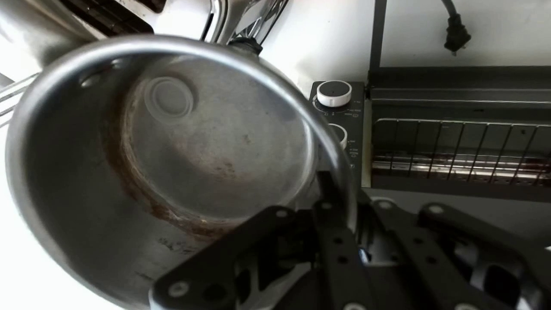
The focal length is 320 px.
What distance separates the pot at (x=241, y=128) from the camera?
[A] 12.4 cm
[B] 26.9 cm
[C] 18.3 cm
[C] 18.3 cm
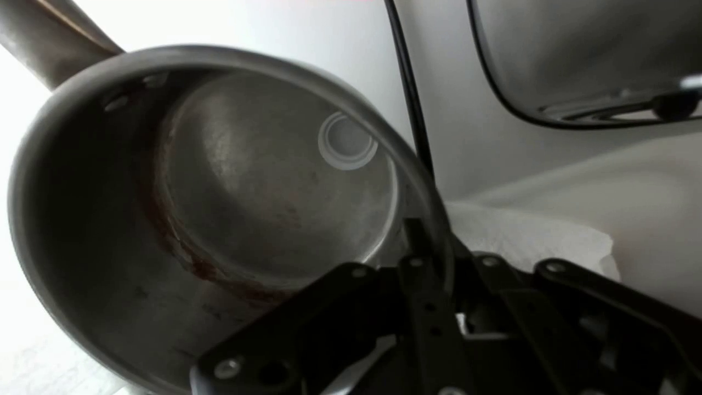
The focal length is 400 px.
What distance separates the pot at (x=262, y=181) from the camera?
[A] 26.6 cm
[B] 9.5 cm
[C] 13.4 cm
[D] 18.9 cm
[D] 18.9 cm
